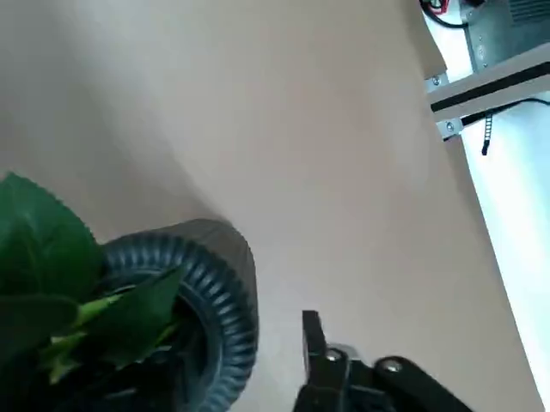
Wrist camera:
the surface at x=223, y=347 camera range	14.1 cm
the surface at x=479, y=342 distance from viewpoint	44.4 cm
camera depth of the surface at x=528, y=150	46.5 cm
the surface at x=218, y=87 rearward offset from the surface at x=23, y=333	25.3 cm
